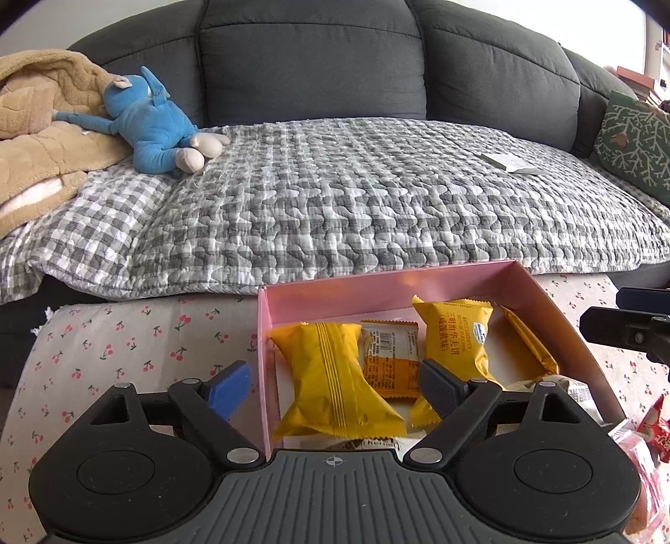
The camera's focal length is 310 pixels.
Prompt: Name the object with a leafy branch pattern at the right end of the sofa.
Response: It is a green cushion.

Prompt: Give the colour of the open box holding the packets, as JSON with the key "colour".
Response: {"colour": "pink"}

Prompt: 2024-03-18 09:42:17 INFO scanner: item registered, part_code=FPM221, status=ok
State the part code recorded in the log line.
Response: The part code recorded is FPM221.

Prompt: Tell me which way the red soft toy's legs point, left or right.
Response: Right, but the toy is blue.

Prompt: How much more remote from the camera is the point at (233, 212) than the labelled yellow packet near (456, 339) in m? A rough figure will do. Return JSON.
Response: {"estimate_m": 0.12}

